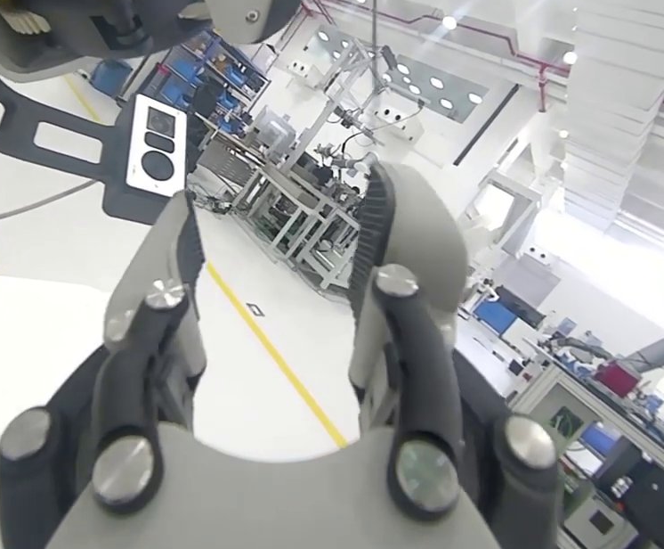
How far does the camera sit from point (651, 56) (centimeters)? 950.4 cm.
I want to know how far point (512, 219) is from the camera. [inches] 487.0 in.
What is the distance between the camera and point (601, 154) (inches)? 498.7 in.
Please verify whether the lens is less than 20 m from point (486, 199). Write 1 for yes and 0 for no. 1
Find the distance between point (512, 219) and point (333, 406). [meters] 11.382 m.
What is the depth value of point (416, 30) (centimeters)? 1056.8 cm.
